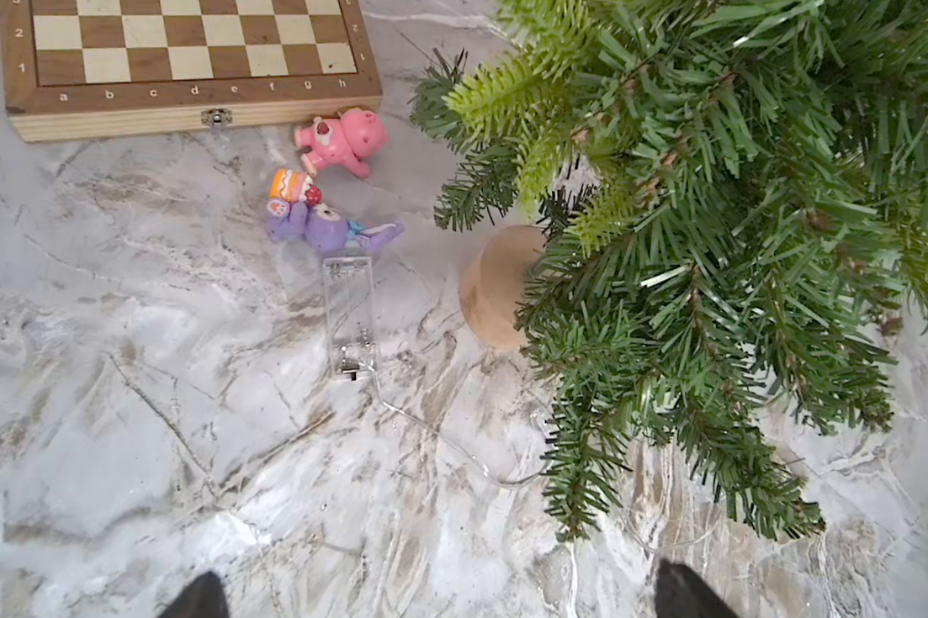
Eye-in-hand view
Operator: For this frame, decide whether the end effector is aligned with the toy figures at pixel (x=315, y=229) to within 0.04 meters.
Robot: No.
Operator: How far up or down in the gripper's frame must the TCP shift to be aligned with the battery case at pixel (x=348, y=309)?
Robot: Go 0.110 meters down.
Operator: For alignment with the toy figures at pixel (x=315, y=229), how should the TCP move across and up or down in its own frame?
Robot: Move 0.090 meters to the left and 0.058 meters down.
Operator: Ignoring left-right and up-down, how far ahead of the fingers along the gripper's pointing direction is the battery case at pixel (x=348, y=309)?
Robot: Approx. 0.282 meters.
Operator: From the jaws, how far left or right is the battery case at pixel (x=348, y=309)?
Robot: From here, 0.070 meters to the left.
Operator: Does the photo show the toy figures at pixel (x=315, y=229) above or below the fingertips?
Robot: In the photo, the toy figures at pixel (x=315, y=229) is above the fingertips.
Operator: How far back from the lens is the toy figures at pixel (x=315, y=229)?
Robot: About 0.383 meters.
